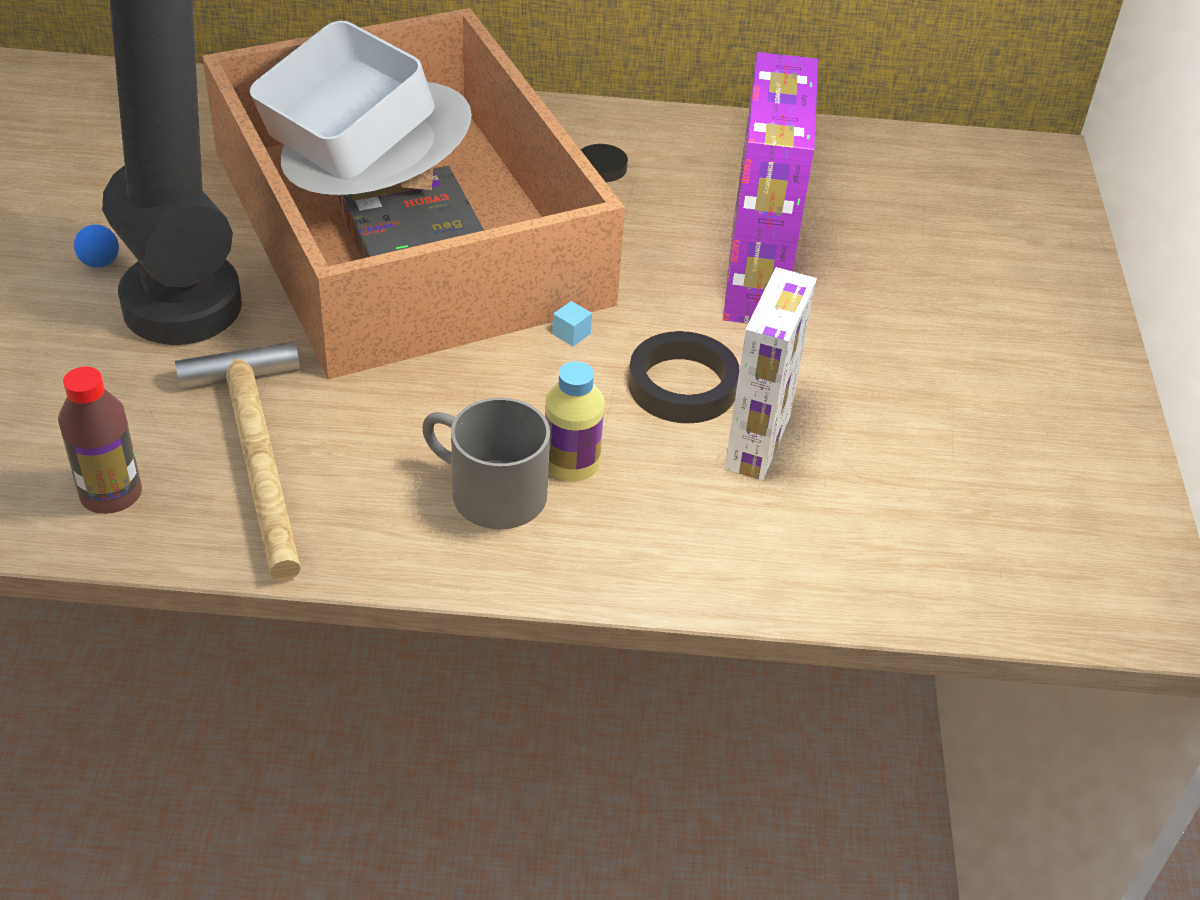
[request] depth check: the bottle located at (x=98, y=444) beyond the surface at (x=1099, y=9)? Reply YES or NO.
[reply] NO
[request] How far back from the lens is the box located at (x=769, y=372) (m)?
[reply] 1.28 meters
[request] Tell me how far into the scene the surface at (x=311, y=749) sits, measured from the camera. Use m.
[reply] 2.20 meters
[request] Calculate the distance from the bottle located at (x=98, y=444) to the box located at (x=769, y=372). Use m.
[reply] 0.55 meters
